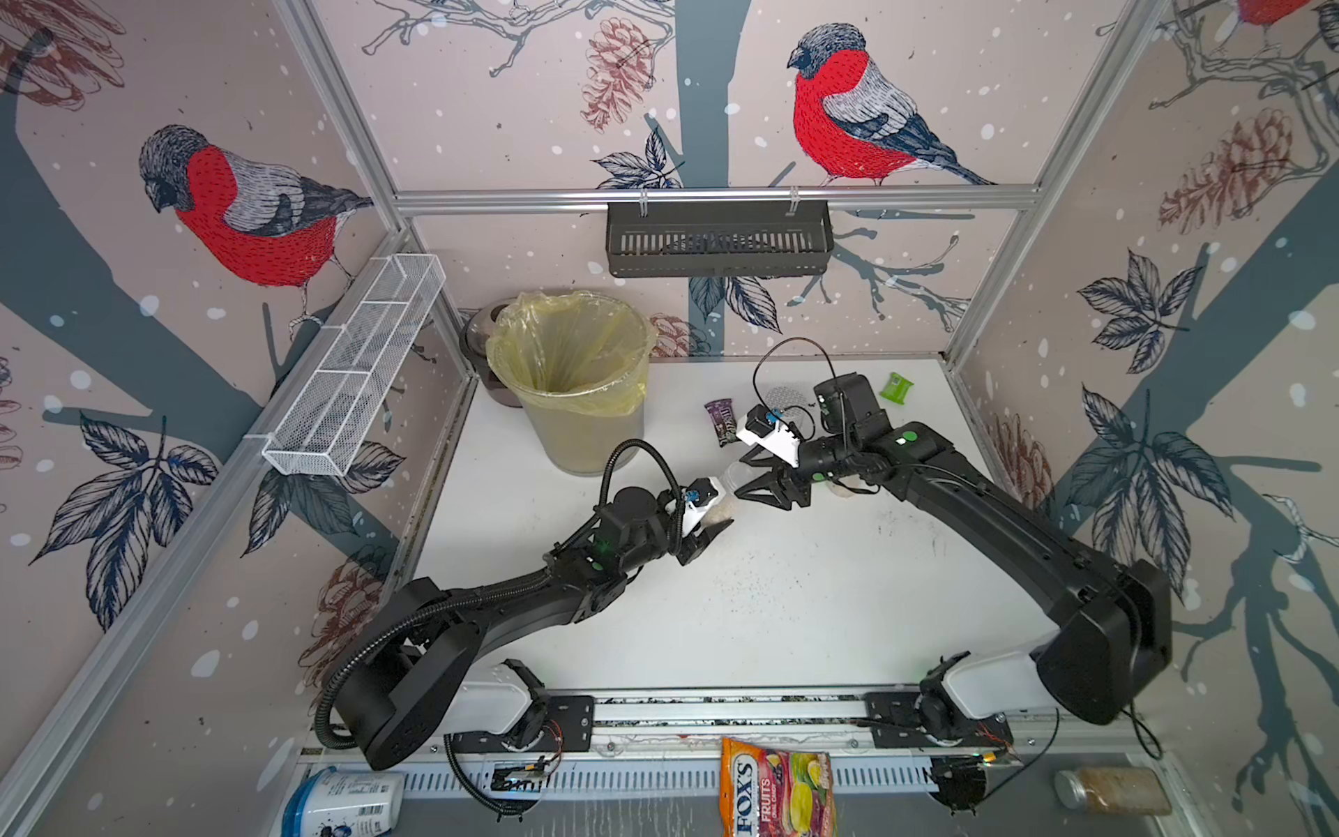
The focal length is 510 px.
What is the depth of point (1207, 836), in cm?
67.2
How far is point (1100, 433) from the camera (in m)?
0.80
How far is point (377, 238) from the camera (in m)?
0.95
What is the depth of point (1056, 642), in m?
0.44
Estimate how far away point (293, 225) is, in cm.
74.9
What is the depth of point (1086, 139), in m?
0.85
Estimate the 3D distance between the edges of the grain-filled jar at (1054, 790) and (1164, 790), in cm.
12.9
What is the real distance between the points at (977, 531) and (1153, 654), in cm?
15.7
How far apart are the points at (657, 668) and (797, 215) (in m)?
0.83
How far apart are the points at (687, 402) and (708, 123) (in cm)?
54.6
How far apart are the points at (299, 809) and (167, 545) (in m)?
0.35
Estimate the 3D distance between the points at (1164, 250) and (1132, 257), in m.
0.06
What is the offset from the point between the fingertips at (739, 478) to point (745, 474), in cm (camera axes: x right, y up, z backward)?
1.1, 0.3, -2.2
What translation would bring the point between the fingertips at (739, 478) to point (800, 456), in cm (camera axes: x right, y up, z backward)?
7.4, 4.1, 7.5
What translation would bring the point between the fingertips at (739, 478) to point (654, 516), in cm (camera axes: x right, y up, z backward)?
-12.0, -3.3, 10.2
